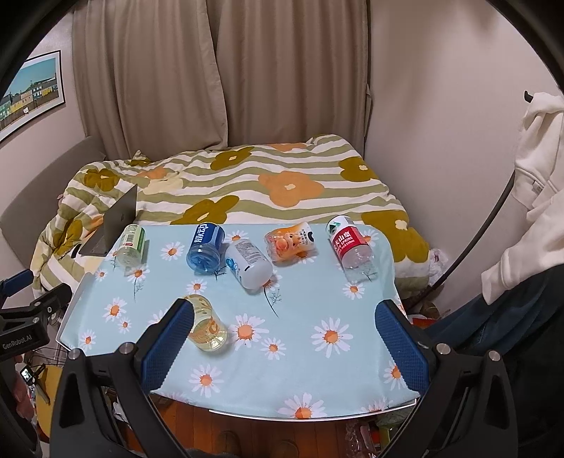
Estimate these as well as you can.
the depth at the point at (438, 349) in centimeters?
approx. 6 centimetres
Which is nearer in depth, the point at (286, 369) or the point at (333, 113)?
the point at (286, 369)
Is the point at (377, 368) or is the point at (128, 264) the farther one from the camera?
the point at (128, 264)
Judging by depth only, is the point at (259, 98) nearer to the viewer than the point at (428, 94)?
no
